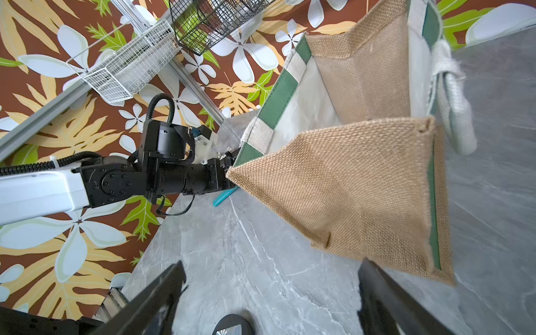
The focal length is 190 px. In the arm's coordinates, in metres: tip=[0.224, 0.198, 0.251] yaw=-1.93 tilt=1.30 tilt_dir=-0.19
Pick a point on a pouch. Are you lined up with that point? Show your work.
Pouch: pixel (348, 189)
Spot straight below the gripper: (367, 333)
Error right in the picture ≈ 0.044 m (as if seen from straight overhead; perspective puts the point's pixel left of the landing spot)
Error up in the picture ≈ 0.108 m
Picture right, in the arm's axes = (cos(yaw), sin(yaw)) = (cos(-1.93), sin(-1.93)) = (-0.352, -0.936)
Picture up, in the arm's axes = (-sin(yaw), cos(yaw)) = (0.936, -0.352)
Move = error right × picture right + error up × picture up = 0.044 × (-0.352, -0.936) + 0.108 × (0.936, -0.352) = (0.086, -0.079) m
New position = tip + move = (0.224, 0.198) + (0.086, -0.079) = (0.310, 0.119) m
Distance to move = √(0.086² + (-0.079)²) = 0.117 m
Lined up (within 0.02 m)? 0.117 ≥ 0.02, so no
